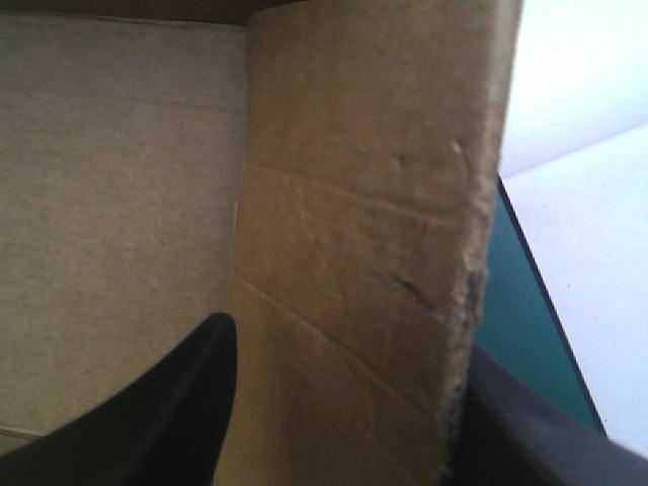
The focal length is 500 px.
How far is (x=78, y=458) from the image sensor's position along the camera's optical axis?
0.063m

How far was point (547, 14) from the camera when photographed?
22.4cm

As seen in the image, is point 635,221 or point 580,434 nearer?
point 580,434

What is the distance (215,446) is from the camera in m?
0.104

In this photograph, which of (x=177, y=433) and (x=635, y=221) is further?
(x=635, y=221)

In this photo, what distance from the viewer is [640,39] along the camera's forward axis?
21.9cm

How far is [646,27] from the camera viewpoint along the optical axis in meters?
0.218

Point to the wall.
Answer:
(522, 332)

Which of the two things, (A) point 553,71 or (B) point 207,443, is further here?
(A) point 553,71

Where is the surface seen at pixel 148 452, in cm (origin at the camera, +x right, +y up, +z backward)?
(-2.3, -3.0, -6.6)

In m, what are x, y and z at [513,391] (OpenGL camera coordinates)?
(0.033, -0.029, -0.086)

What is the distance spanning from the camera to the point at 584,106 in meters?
0.226

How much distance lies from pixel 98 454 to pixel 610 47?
245mm

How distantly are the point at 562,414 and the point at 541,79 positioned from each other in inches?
7.28

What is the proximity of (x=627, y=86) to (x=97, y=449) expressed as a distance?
24.3 cm

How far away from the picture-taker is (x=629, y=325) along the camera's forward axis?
0.227m

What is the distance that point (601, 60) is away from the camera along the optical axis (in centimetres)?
22.3
